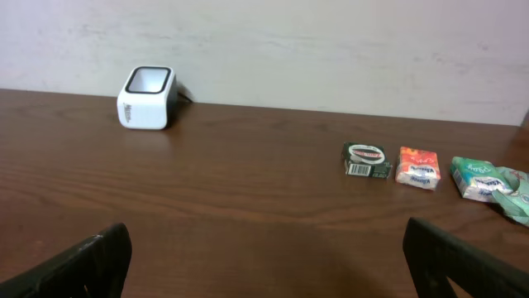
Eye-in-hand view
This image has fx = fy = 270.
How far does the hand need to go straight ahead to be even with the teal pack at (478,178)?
24.7 centimeters.
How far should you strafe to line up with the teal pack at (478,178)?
Right by 29.7 centimeters.
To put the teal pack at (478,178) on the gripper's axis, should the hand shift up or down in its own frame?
Down.
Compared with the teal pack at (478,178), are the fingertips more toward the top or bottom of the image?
Bottom.
